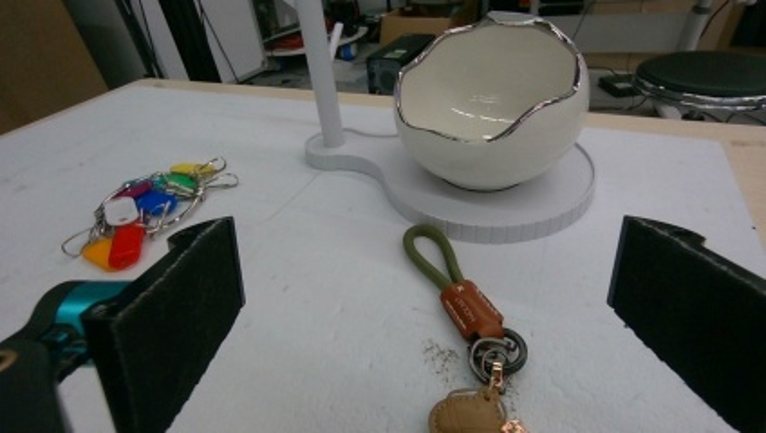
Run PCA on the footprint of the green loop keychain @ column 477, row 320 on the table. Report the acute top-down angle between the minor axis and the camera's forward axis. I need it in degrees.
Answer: 67
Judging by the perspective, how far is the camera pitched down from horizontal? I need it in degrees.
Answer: 38
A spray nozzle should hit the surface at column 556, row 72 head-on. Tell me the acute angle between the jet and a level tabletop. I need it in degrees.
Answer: 4
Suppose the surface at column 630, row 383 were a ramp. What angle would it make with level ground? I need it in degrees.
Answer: 0
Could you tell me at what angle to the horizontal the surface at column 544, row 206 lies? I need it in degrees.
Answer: 2
